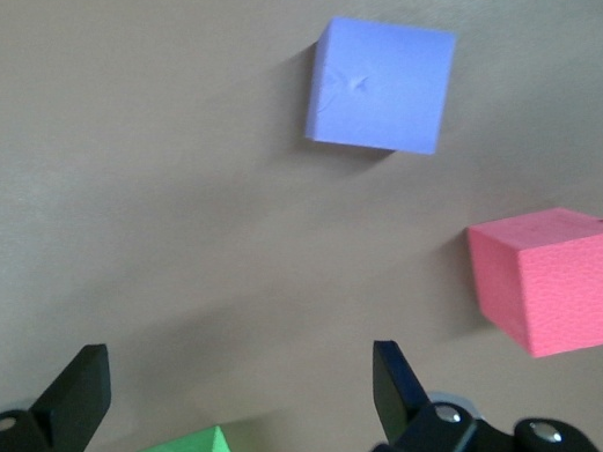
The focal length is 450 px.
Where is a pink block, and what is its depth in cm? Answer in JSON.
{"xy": [554, 269], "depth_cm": 23.0}
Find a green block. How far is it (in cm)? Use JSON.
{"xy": [205, 446], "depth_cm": 28.5}
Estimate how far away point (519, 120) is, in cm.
27.8
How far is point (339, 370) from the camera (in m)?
0.30
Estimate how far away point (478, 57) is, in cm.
27.3
